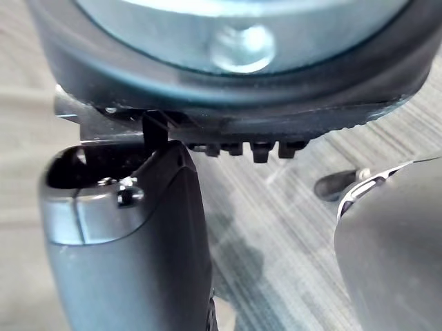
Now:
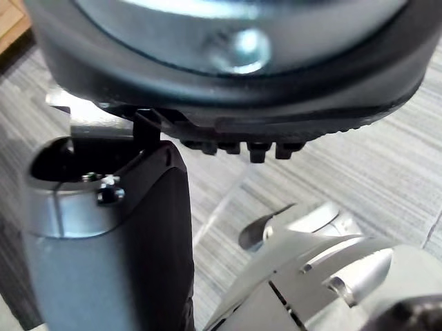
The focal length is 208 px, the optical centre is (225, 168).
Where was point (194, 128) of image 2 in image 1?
on the gripper
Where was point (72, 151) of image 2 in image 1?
on the gripper
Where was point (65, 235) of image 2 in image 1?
moved
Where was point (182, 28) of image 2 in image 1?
moved
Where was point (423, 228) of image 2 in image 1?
out of view
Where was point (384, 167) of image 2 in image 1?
out of view
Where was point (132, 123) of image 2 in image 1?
moved
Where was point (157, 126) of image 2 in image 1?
on the gripper
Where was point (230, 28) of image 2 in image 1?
moved
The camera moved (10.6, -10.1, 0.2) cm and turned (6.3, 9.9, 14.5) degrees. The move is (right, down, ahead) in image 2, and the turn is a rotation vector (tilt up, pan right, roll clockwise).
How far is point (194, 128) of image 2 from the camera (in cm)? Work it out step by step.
Same point in image 1: it moves with the camera, so can't triangulate
Estimated depth ≈ 7.5 cm
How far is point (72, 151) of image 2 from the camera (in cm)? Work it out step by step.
Same point in image 1: it moves with the camera, so can't triangulate
Estimated depth ≈ 5.8 cm
